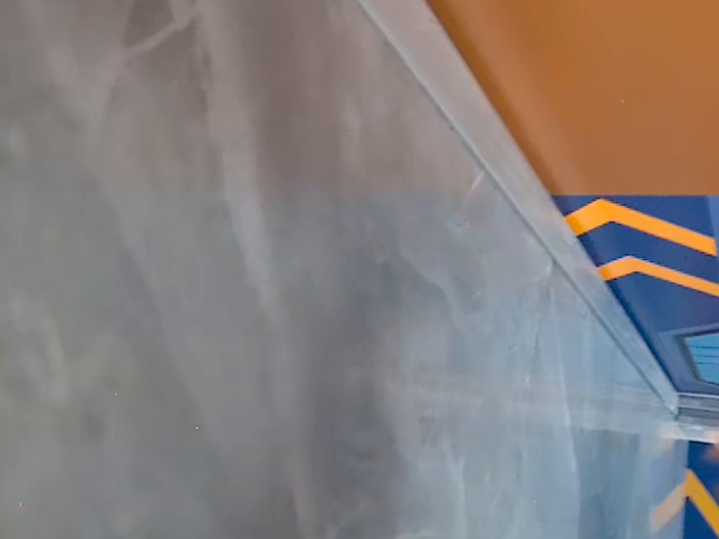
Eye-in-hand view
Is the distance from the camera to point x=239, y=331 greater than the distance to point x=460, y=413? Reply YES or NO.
NO
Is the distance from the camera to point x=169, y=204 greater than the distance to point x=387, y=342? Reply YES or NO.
NO
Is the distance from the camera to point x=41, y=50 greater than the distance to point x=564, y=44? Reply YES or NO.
NO
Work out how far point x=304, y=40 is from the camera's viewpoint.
I'd say 5.5 inches.
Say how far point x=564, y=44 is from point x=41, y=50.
Estimated: 6.9 inches.
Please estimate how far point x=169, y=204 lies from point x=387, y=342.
Around 2.8 inches, point to point.
